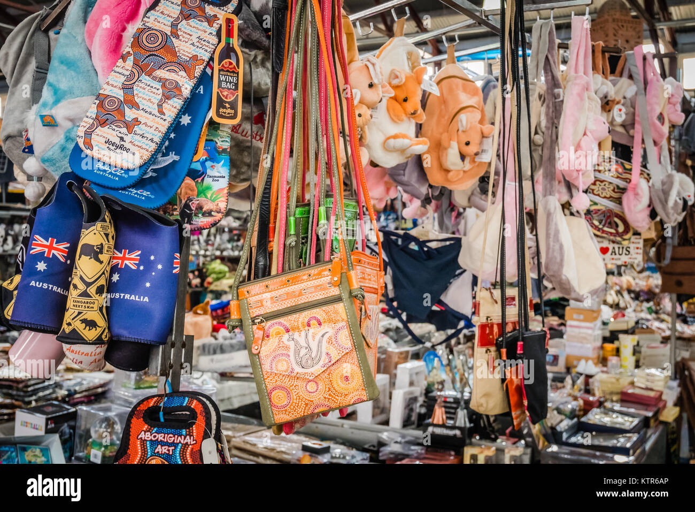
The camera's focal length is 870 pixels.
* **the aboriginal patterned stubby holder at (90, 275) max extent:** 0.243 metres
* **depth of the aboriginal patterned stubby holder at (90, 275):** 1.419 metres
